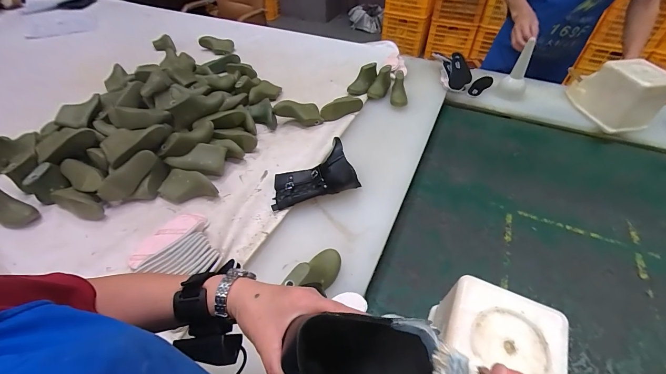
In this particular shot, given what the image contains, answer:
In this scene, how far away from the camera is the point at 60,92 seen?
1.208 meters

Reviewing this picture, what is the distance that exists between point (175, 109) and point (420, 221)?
0.712 meters

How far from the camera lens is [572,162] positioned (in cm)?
88.1

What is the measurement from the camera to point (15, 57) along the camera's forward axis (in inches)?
49.67

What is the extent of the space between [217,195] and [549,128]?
1.075m

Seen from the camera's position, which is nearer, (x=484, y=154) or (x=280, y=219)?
(x=280, y=219)

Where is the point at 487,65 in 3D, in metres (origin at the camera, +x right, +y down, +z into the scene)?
(0.664, -0.522, 1.318)

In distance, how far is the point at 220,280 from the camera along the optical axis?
323mm

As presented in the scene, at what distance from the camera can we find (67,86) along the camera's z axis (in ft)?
3.988

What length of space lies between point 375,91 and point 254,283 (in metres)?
0.925

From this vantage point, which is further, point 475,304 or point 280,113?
point 280,113

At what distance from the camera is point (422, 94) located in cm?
113.0

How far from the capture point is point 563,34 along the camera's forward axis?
3.850ft

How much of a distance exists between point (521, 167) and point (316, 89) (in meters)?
0.735

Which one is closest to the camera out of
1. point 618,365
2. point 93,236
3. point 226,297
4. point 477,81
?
point 226,297

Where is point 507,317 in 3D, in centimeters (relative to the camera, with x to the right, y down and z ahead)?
(21.4, 15.9, 37.5)

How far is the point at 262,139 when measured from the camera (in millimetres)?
916

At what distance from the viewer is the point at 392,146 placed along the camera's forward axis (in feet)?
2.992

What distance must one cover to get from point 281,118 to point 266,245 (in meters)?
0.446

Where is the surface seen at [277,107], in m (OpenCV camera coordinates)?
(-0.167, -0.239, 0.919)

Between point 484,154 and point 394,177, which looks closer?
point 394,177

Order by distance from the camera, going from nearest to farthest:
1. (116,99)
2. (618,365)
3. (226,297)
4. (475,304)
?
(226,297)
(475,304)
(618,365)
(116,99)

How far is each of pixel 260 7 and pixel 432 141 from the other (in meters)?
1.732
